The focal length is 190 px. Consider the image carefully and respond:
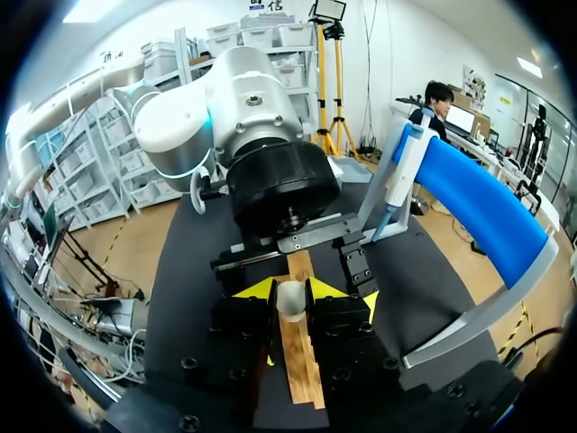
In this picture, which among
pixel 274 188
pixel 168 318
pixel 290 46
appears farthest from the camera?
pixel 290 46

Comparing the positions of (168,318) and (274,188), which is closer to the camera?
(274,188)

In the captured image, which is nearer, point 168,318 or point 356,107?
point 168,318

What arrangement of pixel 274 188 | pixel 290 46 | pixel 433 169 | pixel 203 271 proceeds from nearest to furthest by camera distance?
pixel 274 188 → pixel 433 169 → pixel 203 271 → pixel 290 46

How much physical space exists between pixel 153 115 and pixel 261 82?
5.28 inches

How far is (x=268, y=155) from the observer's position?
0.306 ft

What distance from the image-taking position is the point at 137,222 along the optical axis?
5.715 ft

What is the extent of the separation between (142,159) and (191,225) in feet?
5.738

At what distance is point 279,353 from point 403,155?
0.347 m

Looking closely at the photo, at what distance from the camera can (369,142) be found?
2.500m

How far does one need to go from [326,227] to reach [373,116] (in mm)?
2728

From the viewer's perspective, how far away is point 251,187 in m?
0.092

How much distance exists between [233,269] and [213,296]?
0.250 metres

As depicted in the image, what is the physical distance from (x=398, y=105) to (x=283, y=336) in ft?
8.123

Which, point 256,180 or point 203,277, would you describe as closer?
point 256,180

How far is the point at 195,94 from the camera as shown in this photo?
0.180 m

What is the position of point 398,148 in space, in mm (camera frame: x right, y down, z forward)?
(165, -96, 251)

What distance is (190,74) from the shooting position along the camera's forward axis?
3.762ft

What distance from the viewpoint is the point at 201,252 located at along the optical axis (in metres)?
0.423

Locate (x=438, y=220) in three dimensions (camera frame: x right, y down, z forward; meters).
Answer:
(1.391, 0.094, 1.418)

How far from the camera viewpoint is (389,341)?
232 millimetres

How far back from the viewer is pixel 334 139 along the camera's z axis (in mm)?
2224

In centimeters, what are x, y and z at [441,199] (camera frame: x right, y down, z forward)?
(18.8, -1.4, 18.6)
